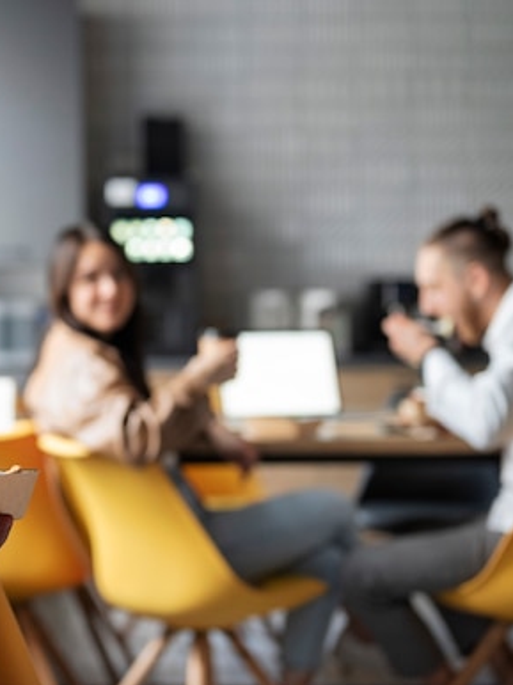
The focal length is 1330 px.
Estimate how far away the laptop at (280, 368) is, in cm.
437.9
